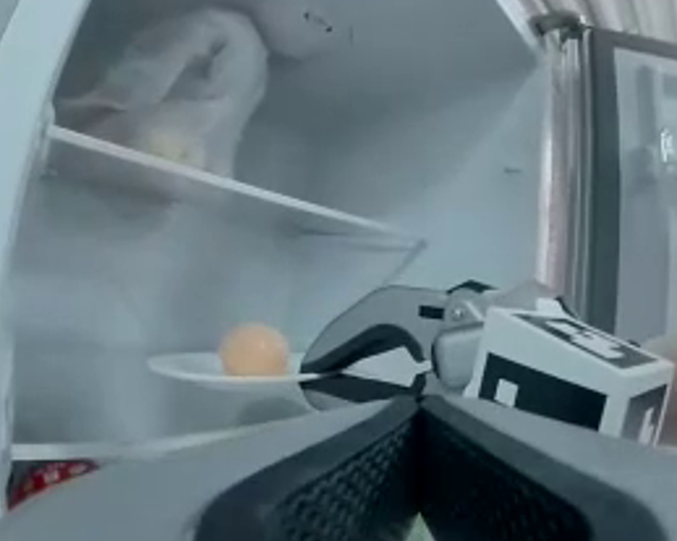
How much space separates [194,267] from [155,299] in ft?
0.235

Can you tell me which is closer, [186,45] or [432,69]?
[186,45]

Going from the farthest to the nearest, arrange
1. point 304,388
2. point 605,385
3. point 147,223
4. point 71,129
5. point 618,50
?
point 147,223 > point 71,129 > point 618,50 > point 304,388 > point 605,385

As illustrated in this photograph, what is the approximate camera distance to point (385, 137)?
55.3 centimetres

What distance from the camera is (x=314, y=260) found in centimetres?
63.5

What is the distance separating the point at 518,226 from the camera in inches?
16.00

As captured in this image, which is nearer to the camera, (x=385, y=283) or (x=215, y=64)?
(x=215, y=64)

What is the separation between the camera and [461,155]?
1.523 ft

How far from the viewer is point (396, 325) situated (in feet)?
0.704

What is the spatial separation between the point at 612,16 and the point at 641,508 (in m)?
2.389

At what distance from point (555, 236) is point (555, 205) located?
0.116 feet

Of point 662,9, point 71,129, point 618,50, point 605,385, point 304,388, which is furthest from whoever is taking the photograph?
point 662,9

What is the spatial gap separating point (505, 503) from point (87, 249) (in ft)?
1.780

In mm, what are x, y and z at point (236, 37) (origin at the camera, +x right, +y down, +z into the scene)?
(-111, -226, 357)

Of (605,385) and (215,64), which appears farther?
(215,64)

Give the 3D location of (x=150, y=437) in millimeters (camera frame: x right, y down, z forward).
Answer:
(-262, 231, 533)

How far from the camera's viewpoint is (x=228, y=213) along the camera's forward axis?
0.615m

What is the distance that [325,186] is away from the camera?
636mm

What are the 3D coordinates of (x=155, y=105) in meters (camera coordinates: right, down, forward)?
(-0.190, -0.158, 0.373)

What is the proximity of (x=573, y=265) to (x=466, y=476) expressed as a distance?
34.4 cm

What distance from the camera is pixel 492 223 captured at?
43.0cm

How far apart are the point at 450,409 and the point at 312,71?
50.1cm

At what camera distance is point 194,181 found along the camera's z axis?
29.5 cm
